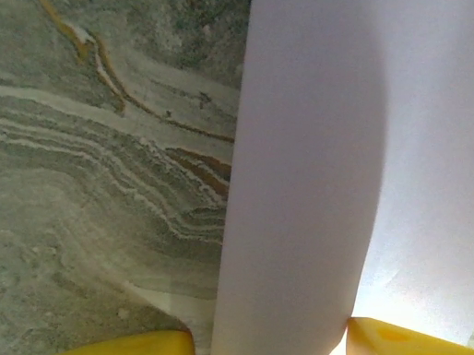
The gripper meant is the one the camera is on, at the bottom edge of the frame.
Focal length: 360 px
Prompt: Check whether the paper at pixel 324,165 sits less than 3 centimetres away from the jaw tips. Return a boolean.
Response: false

